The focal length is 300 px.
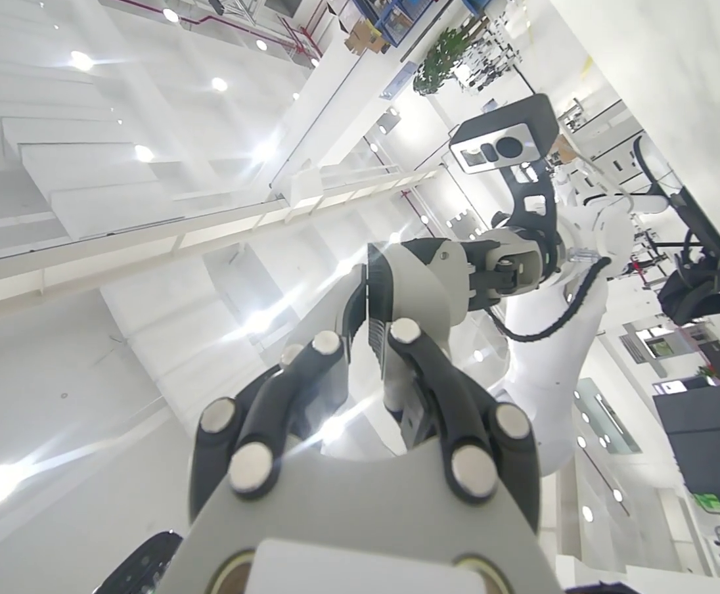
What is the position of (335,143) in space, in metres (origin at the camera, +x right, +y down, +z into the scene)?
(-0.458, -2.892, 5.138)

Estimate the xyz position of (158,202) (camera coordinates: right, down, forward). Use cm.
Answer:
(-265.6, -126.7, 376.6)

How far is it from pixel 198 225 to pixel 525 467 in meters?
4.703

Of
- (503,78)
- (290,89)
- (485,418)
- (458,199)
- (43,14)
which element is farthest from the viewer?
(458,199)

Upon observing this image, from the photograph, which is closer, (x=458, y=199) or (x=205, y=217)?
(x=205, y=217)

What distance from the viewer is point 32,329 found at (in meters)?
3.338

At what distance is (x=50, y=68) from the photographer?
10.212 feet

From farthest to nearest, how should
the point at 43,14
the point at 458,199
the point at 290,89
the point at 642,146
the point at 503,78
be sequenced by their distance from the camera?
1. the point at 458,199
2. the point at 290,89
3. the point at 503,78
4. the point at 43,14
5. the point at 642,146

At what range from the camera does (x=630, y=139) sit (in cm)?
239.1

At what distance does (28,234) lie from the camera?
10.209 ft

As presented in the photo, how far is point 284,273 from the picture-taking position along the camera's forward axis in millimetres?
5444

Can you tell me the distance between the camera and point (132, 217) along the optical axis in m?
3.557

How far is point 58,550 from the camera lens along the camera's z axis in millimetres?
3070

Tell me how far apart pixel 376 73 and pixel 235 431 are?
5.558 metres

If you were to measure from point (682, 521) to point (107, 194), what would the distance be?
33.899 feet

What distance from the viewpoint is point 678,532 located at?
5564 mm

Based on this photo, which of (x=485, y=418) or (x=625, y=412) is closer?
(x=485, y=418)

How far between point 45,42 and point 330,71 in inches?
139.84

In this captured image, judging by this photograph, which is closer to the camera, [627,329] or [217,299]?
[217,299]

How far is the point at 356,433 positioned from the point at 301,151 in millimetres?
5202

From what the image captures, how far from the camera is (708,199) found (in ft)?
0.888

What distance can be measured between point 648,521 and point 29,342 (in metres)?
9.996

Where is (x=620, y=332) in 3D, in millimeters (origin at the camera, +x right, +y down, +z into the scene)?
(4790, 602, 5409)
